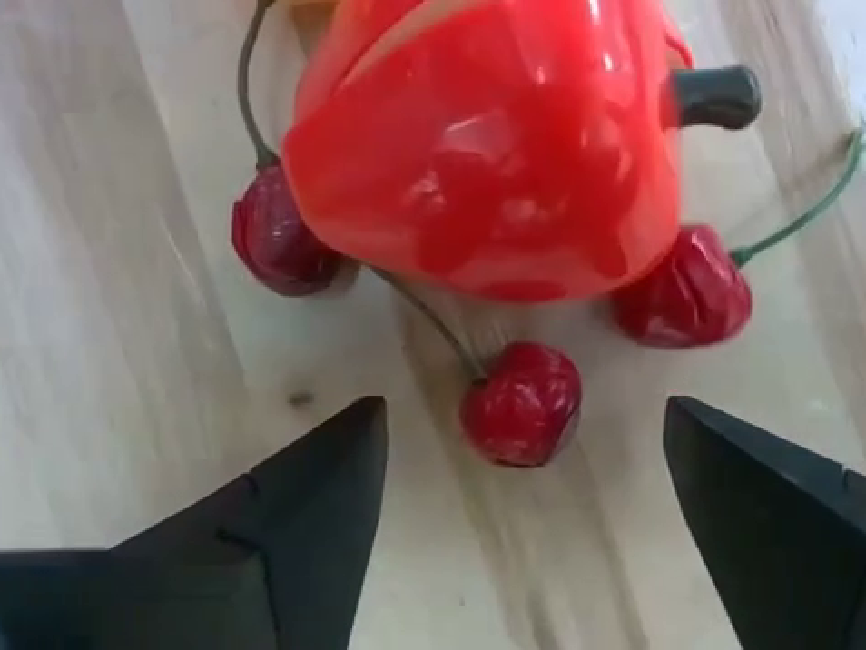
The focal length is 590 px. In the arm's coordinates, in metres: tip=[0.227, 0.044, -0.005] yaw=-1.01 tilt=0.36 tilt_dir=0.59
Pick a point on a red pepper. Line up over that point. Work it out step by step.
Red pepper: at (492, 142)
Where the gripper would land: (542, 420)
Offset right in the picture ~ -0.010 m
Offset up in the picture ~ 0.039 m
Picture right, in the arm's axes = (cos(yaw), sin(yaw)) = (cos(-1.01), sin(-1.01)) = (0.532, -0.847)
Picture up, in the arm's axes = (-sin(yaw), cos(yaw)) = (0.847, 0.532)
Move = offset right * picture right + offset up * picture up = -0.010 * (0.532, -0.847) + 0.039 * (0.847, 0.532) = (0.028, 0.029) m
Goal = tip + move = (0.227, 0.044) + (0.028, 0.029) = (0.255, 0.073) m
Length of the move = sqrt(0.028**2 + 0.029**2) = 0.040 m
Lined up before the move (within 0.02 m)? 0.040 >= 0.02, so no
